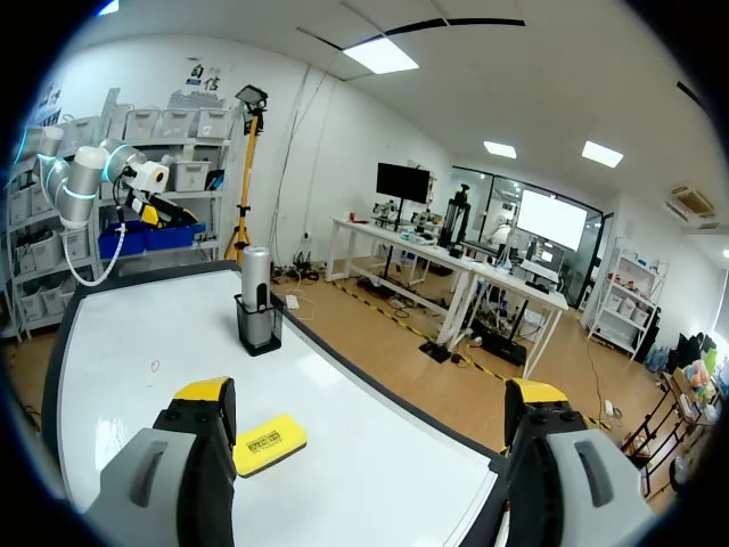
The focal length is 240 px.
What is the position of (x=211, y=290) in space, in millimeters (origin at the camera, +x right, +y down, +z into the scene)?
(-452, 31, 574)

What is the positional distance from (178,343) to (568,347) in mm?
3554

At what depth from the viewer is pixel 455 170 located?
5.439 m

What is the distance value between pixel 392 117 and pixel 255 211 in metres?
2.742

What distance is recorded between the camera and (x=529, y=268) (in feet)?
5.274

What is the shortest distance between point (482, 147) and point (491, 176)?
1.032 metres

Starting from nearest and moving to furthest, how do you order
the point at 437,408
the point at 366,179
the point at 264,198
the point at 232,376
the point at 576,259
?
1. the point at 232,376
2. the point at 437,408
3. the point at 264,198
4. the point at 366,179
5. the point at 576,259

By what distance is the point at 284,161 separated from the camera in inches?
94.39

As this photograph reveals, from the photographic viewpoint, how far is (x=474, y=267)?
5.460ft

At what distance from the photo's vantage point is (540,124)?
7.167 ft

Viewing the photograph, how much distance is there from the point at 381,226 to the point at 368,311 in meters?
1.150

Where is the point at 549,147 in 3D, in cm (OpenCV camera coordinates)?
(298.7, -219.0, 271.3)

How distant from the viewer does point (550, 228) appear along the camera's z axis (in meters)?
1.542

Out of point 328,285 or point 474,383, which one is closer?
point 474,383

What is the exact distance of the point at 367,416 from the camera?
32.8 cm

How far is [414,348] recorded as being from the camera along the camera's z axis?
1.877 meters

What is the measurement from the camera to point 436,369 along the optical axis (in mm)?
1651

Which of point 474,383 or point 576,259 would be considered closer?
point 474,383

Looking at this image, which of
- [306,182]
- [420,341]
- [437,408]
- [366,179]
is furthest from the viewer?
[366,179]

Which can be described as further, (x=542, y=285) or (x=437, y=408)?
(x=542, y=285)

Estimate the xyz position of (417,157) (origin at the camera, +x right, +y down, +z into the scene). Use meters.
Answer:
(0.931, -2.396, 4.267)

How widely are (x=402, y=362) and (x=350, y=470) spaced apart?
1511 mm

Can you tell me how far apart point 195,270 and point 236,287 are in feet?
0.682
